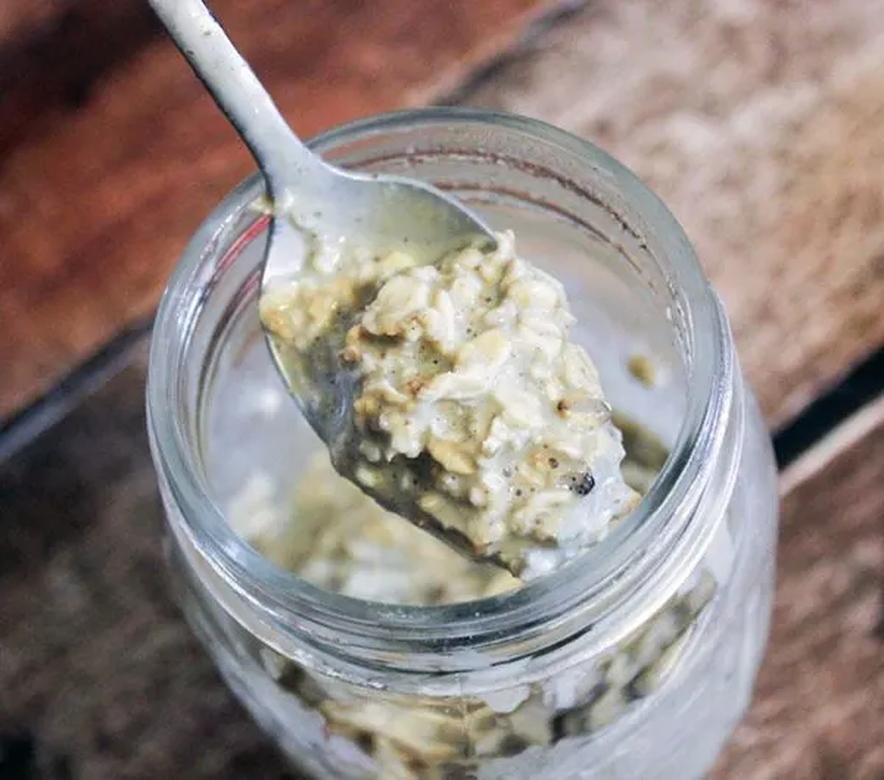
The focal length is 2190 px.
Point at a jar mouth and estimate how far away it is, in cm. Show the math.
Location: (510, 607)
Endpoints: (165, 483), (727, 403)
Size in pixels = √((727 - 165)² + (483 - 403)²) = 568 px
Real size ≈ 7.4 cm
Depth = focal length · real size / size in pixels = 2190 · 7.4 / 568 = 28.5 cm
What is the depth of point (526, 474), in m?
0.287
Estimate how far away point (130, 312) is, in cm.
39.3
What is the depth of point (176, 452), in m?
0.294
